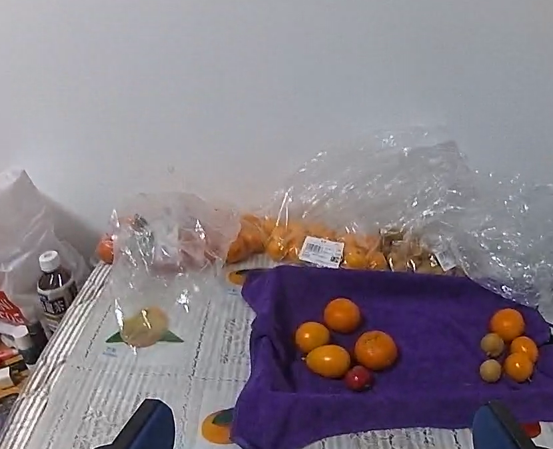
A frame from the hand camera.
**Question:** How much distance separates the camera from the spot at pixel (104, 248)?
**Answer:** The camera depth at the spot at pixel (104, 248) is 21.6 inches.

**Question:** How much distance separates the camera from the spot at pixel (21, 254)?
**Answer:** The camera depth at the spot at pixel (21, 254) is 20.8 inches.

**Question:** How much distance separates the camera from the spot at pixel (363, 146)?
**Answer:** The camera depth at the spot at pixel (363, 146) is 22.9 inches.

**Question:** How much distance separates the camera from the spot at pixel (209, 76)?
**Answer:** The camera depth at the spot at pixel (209, 76) is 23.3 inches.

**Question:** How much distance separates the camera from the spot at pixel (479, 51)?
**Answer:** The camera depth at the spot at pixel (479, 51) is 21.7 inches.

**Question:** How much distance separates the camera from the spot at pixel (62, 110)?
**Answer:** The camera depth at the spot at pixel (62, 110) is 24.1 inches.

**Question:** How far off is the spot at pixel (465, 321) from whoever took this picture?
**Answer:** From where the picture was taken, the spot at pixel (465, 321) is about 18.1 inches away.

